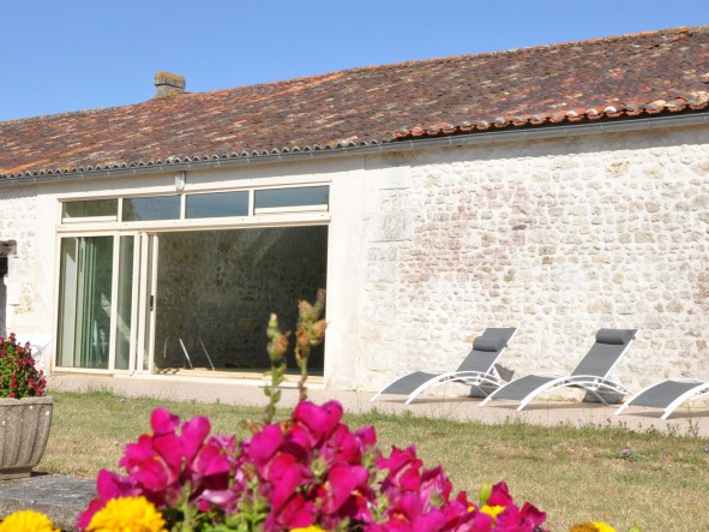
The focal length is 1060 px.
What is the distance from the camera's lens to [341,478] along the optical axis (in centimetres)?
173

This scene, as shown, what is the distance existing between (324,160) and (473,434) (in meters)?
5.88

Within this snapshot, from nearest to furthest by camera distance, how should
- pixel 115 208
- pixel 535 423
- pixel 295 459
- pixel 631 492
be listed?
pixel 295 459, pixel 631 492, pixel 535 423, pixel 115 208

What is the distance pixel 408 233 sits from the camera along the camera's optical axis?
508 inches

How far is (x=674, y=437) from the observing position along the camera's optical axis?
27.1 ft

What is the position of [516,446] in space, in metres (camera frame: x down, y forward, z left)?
(1.33, 7.77, -1.20)

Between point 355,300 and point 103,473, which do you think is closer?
point 103,473

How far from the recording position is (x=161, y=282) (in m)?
17.1

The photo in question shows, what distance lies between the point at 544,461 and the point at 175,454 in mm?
5699

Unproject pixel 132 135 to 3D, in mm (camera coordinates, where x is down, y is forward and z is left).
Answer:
(-2099, 17046, 3564)

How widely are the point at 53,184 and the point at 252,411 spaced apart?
7.48 m

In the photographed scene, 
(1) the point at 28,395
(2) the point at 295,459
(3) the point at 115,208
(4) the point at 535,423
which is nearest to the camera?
(2) the point at 295,459

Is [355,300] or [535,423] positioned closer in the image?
[535,423]

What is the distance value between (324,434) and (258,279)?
17.6 metres

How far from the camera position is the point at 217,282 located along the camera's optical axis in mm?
18312

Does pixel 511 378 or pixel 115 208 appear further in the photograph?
pixel 115 208

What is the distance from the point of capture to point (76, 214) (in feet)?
52.1

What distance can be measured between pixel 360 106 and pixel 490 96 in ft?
7.00

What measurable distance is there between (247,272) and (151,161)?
16.0 ft

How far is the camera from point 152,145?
1576 cm

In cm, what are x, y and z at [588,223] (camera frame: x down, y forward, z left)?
(-47, 1183, -263)

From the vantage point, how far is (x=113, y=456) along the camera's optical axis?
683 cm

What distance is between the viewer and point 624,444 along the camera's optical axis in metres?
7.87
